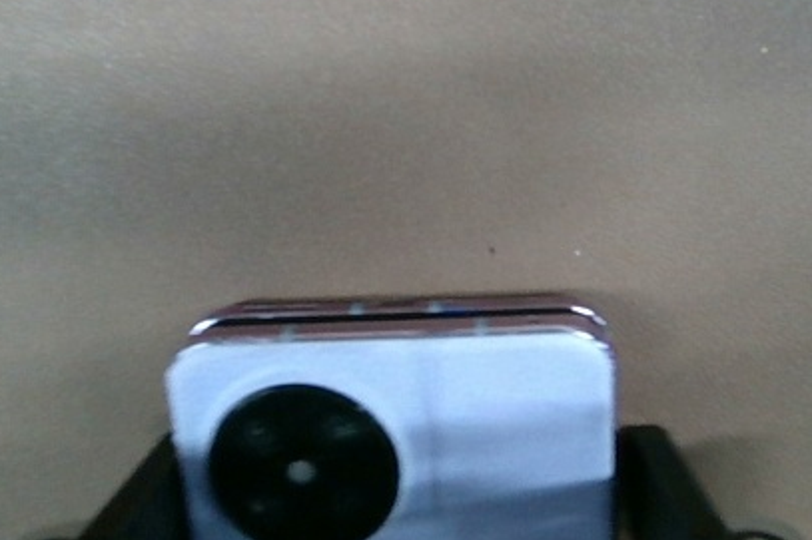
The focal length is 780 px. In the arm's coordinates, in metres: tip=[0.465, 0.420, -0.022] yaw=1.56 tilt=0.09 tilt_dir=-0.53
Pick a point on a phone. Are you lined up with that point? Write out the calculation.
Phone: pixel (398, 461)
Going straight down, the gripper lands at: (418, 445)
Offset right in the image ≈ 0.002 m
Offset up in the image ≈ 0.020 m, after correcting for the viewing angle (in raw pixels, the point is below the landing spot)
Image right, in the arm's axes = (cos(yaw), sin(yaw)) = (cos(1.56), sin(1.56)) = (0.011, 1.000)
Image up, in the arm's axes = (-sin(yaw), cos(yaw)) = (-1.000, 0.011)
Move = offset right × image right + offset up × image up = 0.002 × (0.011, 1.000) + 0.020 × (-1.000, 0.011) = (-0.020, 0.002) m
Target = tip + move = (0.465, 0.420) + (-0.020, 0.002) = (0.445, 0.422) m
Distance to move = √((-0.020)² + 0.002²) = 0.02010 m
Lined up (within 0.02 m)? 0.02010 ≥ 0.02, so no
